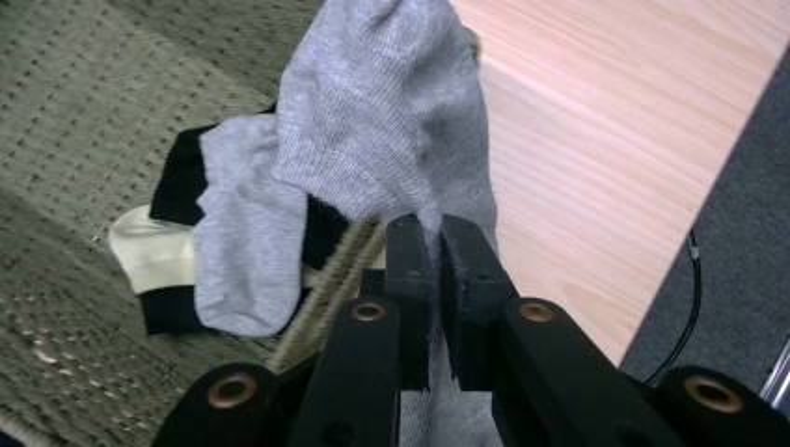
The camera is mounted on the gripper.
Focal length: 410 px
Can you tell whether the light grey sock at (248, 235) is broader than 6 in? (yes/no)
No
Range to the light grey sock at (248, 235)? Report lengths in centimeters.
Approx. 25.7 cm
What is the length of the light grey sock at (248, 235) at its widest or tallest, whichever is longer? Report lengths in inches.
Approx. 5.5 in
